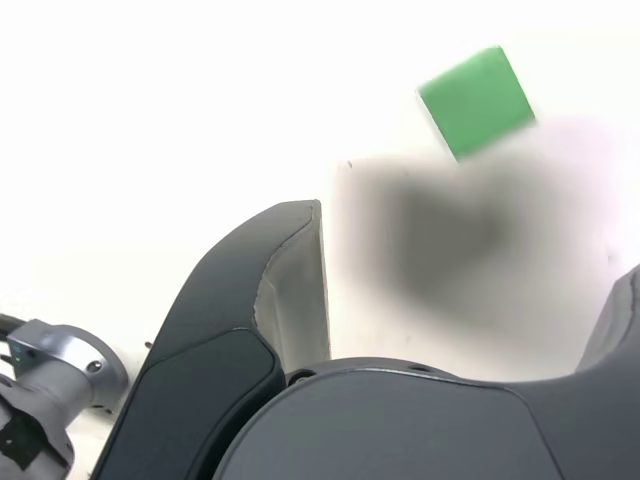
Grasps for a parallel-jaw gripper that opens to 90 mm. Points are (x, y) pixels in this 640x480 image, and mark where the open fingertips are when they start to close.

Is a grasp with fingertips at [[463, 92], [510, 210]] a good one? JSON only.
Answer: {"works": false, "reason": "finger_hits_object"}

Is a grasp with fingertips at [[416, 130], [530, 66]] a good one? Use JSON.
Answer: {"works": true}

